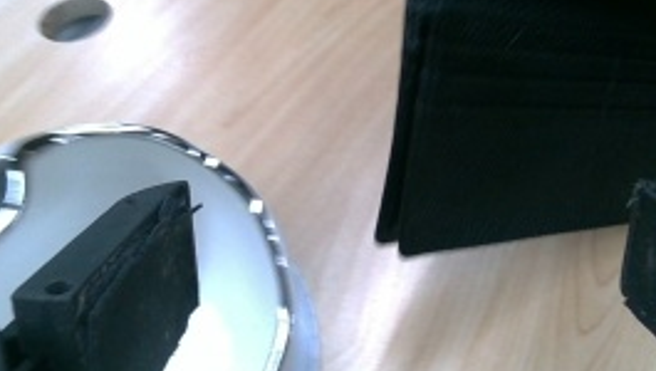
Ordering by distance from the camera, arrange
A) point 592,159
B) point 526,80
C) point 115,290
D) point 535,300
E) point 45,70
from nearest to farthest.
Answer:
point 115,290, point 526,80, point 592,159, point 535,300, point 45,70

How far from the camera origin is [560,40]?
0.186 m

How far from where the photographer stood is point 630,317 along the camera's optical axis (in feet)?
0.816

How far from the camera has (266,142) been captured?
0.317 metres

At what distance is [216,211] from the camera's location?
0.663ft

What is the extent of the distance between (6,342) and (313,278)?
0.678 ft

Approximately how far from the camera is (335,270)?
0.270 meters

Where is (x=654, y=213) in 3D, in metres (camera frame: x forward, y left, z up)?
(0.087, -0.055, -0.005)

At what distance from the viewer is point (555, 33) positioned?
184 millimetres

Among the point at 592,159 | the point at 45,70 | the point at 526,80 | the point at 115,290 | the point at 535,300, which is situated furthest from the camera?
the point at 45,70

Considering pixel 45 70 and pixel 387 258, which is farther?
pixel 45 70

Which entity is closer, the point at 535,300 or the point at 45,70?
the point at 535,300

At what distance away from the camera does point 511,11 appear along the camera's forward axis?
175 mm

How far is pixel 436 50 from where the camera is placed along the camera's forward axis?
0.168 meters

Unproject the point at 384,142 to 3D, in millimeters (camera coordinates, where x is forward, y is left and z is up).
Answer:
(314, -34, 25)

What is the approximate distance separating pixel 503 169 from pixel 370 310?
10.1cm

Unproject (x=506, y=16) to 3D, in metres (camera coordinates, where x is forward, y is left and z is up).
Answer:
(0.174, -0.059, 0.056)

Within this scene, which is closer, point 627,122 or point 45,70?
point 627,122

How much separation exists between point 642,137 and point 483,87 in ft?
0.300

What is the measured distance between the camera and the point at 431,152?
180 millimetres

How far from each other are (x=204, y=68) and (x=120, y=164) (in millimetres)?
175

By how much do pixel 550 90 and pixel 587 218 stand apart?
6.7 cm

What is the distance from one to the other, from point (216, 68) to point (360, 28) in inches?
3.98
